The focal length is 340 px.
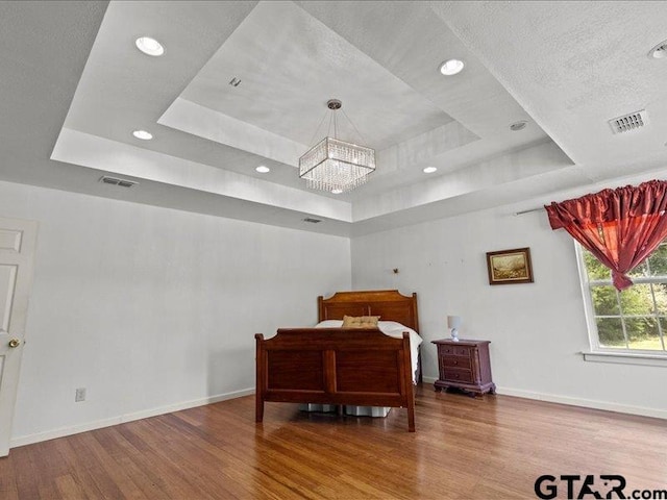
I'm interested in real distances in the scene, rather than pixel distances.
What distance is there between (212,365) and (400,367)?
8.45ft

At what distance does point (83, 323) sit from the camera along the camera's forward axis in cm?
363

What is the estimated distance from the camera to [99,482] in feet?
7.98

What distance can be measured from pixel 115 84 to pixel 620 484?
4.30 meters

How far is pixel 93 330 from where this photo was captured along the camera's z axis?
3.68 meters

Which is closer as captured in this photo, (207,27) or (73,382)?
(207,27)

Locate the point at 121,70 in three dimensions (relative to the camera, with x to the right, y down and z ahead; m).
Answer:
(-1.40, -1.18, 2.27)

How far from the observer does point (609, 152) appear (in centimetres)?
312

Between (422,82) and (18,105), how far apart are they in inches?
104

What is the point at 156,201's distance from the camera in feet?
13.5

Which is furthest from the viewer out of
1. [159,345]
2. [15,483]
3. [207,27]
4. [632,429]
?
[159,345]

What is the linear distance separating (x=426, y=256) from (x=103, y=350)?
4409mm

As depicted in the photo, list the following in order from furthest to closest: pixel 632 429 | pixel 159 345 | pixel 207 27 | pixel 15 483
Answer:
pixel 159 345 → pixel 632 429 → pixel 15 483 → pixel 207 27

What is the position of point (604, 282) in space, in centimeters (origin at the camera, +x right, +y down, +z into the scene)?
(304, 37, 386)

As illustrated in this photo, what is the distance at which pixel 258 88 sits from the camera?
9.43 ft

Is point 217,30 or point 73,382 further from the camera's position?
point 73,382

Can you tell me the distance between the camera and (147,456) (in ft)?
9.29

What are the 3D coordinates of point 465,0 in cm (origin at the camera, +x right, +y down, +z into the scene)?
(60, -113, 157)

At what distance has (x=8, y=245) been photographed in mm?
3127

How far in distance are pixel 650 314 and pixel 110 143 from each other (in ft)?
18.5

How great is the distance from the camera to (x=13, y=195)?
339 centimetres

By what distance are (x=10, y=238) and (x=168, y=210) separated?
5.06 feet
